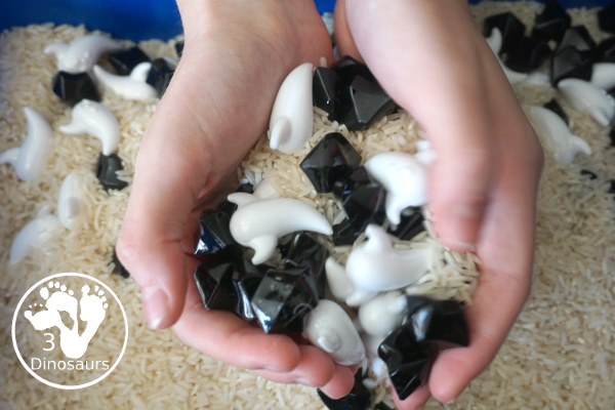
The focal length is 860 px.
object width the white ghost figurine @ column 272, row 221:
19 mm
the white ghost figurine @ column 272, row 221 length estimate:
32 mm
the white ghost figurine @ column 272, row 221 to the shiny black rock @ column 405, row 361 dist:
61 mm
